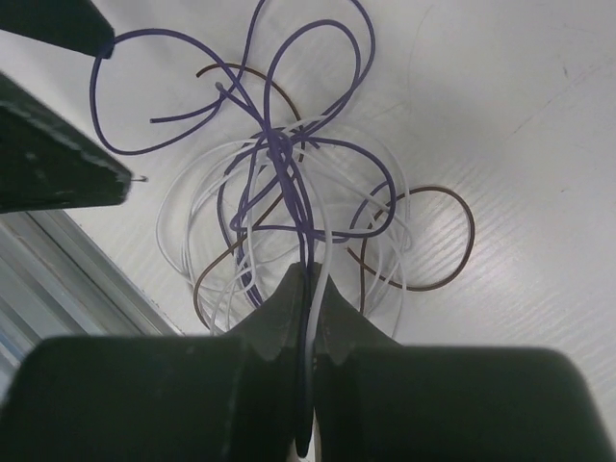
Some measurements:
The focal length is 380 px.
> Distance of point 456,179 relative to point 481,147? I need it in cm. Leave out the unit.
1.8
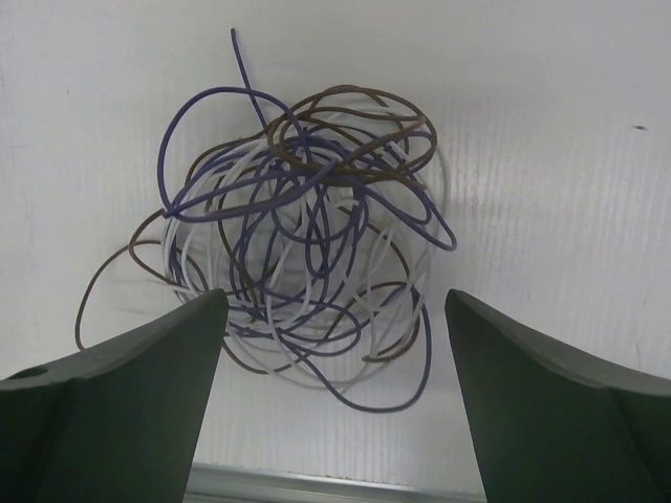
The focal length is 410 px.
> Distance of point 129,312 relative to point 482,219? I need it in cm. Leave out the unit.
18.0
